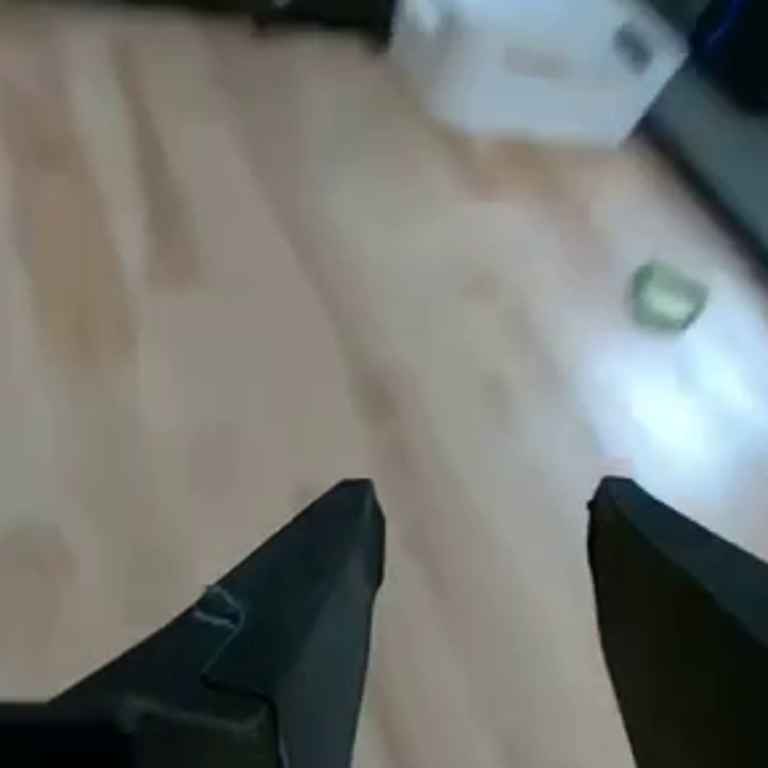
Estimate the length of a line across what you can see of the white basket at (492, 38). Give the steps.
Real size ≈ 20.5 cm
Edge pixels: (398, 22), (665, 81)
Apparent size = sqrt((665 - 398)^2 + (81 - 22)^2) = 273 px
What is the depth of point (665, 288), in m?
0.571
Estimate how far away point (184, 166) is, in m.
0.496
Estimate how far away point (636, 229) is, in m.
0.614
